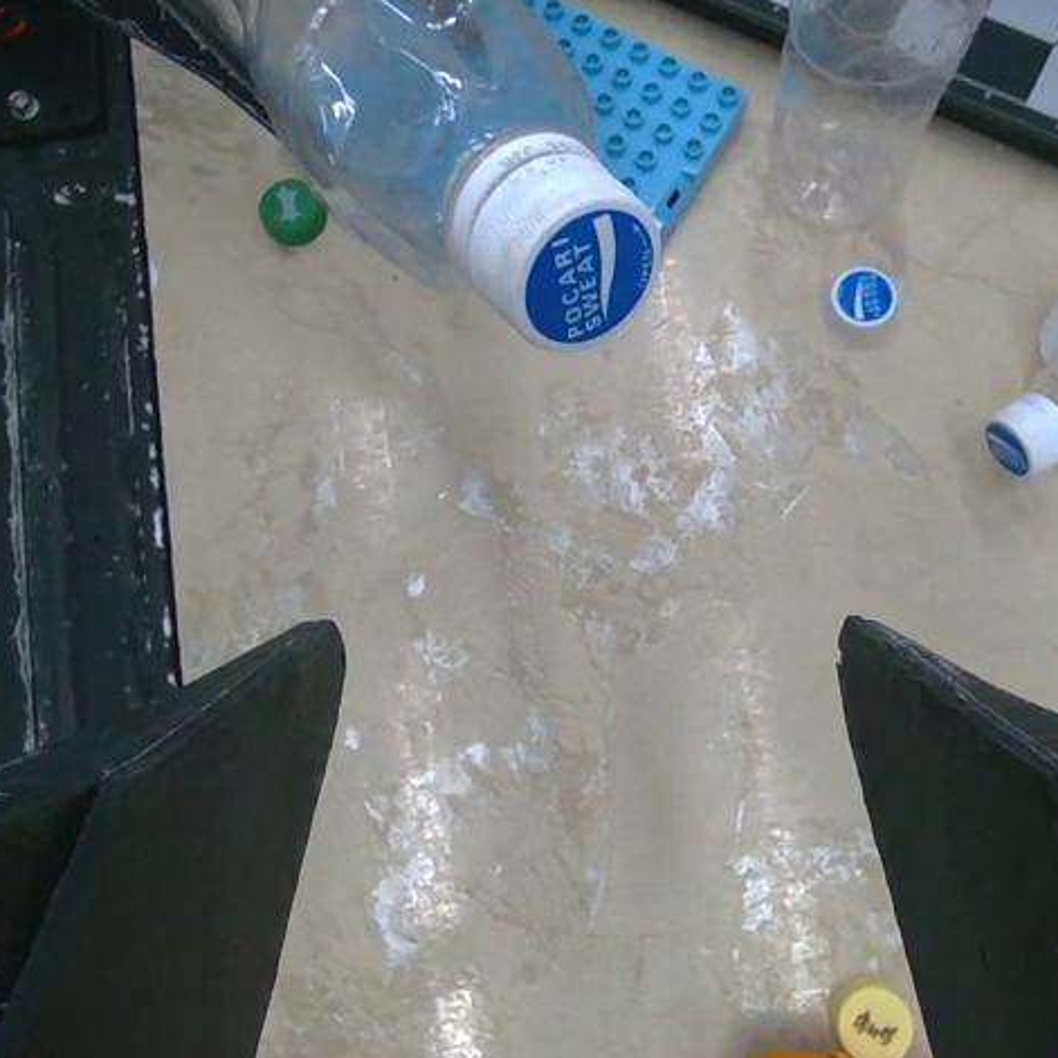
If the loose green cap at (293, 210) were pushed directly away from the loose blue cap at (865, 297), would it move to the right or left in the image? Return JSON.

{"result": "left"}

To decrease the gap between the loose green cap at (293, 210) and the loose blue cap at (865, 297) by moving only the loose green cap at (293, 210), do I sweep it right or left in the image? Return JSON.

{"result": "right"}

